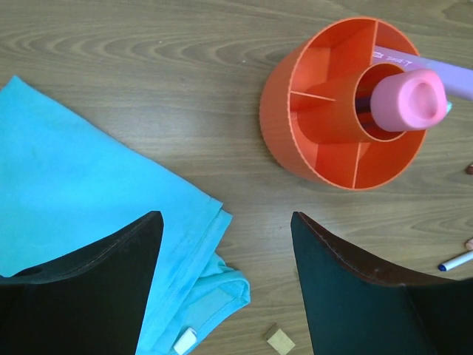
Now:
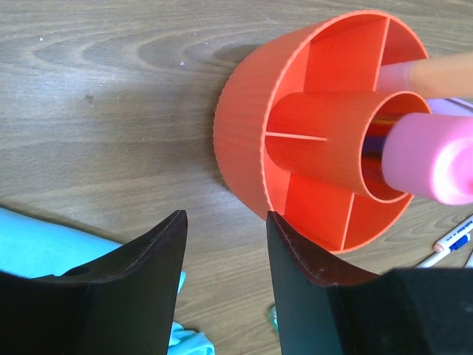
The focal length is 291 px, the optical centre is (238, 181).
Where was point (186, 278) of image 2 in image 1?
[232, 223]
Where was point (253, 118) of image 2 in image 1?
[287, 77]
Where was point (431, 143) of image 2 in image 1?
[400, 81]
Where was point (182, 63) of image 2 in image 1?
[243, 61]
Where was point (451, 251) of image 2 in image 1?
out of view
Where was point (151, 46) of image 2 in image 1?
[224, 49]
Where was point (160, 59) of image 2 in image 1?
[229, 58]
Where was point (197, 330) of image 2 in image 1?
[236, 269]
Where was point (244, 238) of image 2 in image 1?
[280, 198]
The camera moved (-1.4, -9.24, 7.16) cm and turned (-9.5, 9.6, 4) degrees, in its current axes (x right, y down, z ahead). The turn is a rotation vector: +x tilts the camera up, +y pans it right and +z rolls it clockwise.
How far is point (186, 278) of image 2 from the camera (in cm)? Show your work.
In image 1: (232, 223)
Lens distortion: small
Corrected for the turn = (232, 223) rotated by (9.5, -9.6, -4) degrees = (184, 177)
Shift in y = 177 − 278 = -101 px
Pixels from centre = 177 − 181 = -4 px
Depth = (focal length × move down − pixels from centre × move ahead) / shift = (291 × (-9.24) − (-4) × 7.16) / (-101) = (-2688.84 − (-28.64)) / (-101) = -2660.2 / (-101) = 26.3 cm
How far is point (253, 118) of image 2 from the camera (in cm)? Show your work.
In image 1: (287, 77)
Lens distortion: small
Corrected for the turn = (287, 77) rotated by (9.5, -9.6, -4) degrees = (230, 19)
Shift in y = 19 − 118 = -99 px
Pixels from centre = 19 − 181 = -162 px
Depth = (focal length × move down − pixels from centre × move ahead) / shift = (291 × (-9.24) − (-162) × 7.16) / (-99) = (-2688.84 − (-1159.92)) / (-99) = -1528.92 / (-99) = 15.4 cm
